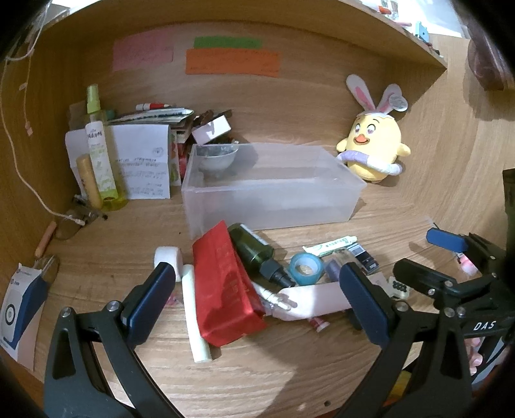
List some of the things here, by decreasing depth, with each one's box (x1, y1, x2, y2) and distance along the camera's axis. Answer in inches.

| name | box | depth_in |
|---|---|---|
| yellow plush toy | [336, 74, 411, 182] | 14.9 |
| gray bowl | [197, 144, 238, 172] | 14.1 |
| orange sticky note | [186, 48, 280, 77] | 13.0 |
| white paper sheet | [65, 124, 181, 200] | 11.1 |
| green spray bottle | [85, 84, 127, 211] | 10.8 |
| toothpaste tube | [302, 236, 357, 257] | 9.5 |
| clear plastic bin | [182, 143, 366, 238] | 9.0 |
| blue tape roll | [289, 252, 324, 286] | 8.8 |
| dark green bottle | [228, 223, 295, 288] | 7.7 |
| white tape roll | [154, 246, 183, 282] | 7.2 |
| white tube | [272, 272, 389, 321] | 6.5 |
| white tube | [252, 282, 291, 311] | 6.2 |
| red box | [193, 221, 266, 347] | 5.6 |
| white tube | [182, 265, 212, 363] | 5.1 |

